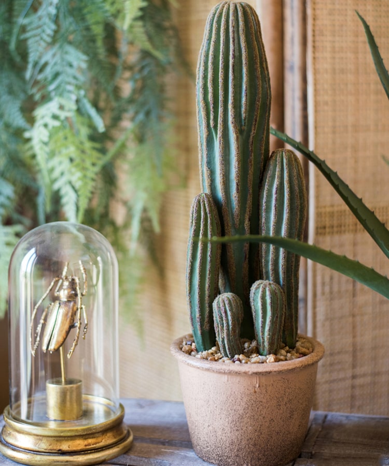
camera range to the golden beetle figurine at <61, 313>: 85.6cm.
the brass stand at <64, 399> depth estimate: 85.3cm.
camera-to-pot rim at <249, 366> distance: 77.2cm.
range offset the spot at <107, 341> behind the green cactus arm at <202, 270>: 14.5cm.
